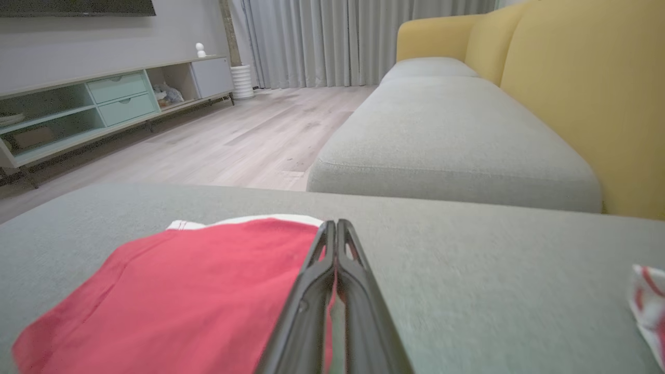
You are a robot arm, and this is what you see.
which one closer to camera, the surface at (266, 271) or the surface at (492, 59)? Reply in plain English.
Answer: Pretty sure it's the surface at (266, 271).
I want to know how far the surface at (323, 25) is from the surface at (492, 59). Round it. Reply in plain English.
Answer: Around 2.5 metres, point to point.
Which is the more distant of the surface at (254, 23) and the surface at (317, 102)? Reply in plain English.
Answer: The more distant is the surface at (254, 23).
Please report the distance between the lens and the surface at (236, 95). Round it. Reply in plain English.
Answer: 3.0 metres or so.
